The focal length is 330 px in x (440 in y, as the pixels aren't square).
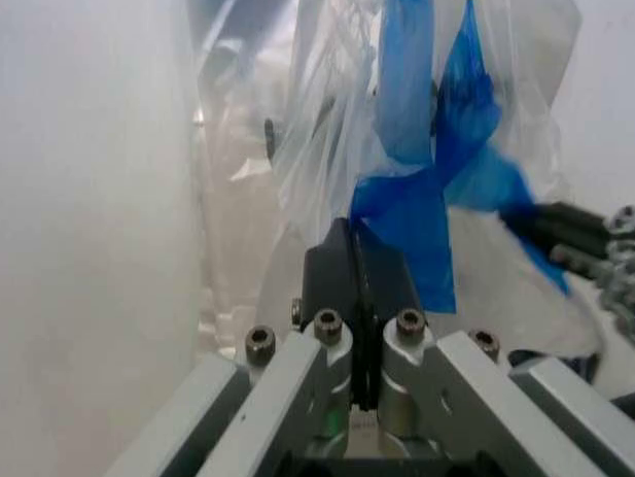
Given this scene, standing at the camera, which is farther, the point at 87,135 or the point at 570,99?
the point at 570,99

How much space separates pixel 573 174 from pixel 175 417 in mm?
431

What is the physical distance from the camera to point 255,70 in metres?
0.23

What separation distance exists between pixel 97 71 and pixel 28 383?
22.3 cm

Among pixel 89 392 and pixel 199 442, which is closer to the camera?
pixel 199 442

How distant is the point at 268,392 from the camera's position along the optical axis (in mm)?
69

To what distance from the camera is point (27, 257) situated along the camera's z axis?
0.26 metres

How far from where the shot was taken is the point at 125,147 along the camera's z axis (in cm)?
24.9

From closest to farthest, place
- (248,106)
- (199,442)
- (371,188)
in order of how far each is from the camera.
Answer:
(199,442), (371,188), (248,106)

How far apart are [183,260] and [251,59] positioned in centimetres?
14.3

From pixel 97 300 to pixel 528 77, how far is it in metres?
0.40

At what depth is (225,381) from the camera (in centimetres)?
7.4

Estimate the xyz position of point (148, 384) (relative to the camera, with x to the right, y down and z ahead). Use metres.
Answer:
(-0.165, 0.108, 0.325)

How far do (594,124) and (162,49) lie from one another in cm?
41.2

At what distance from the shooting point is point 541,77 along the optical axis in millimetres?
281

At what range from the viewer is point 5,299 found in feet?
0.88

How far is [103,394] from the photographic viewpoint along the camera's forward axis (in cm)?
31.7

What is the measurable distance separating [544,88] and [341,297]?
28.7 cm

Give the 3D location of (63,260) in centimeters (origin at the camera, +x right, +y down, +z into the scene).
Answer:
(-20.5, 1.3, 26.7)

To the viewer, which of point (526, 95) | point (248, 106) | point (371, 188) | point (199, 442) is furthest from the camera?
point (526, 95)

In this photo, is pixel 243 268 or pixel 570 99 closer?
pixel 243 268

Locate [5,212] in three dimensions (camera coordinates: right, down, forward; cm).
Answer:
(-23.1, -1.4, 24.6)

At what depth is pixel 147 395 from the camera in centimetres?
32.9
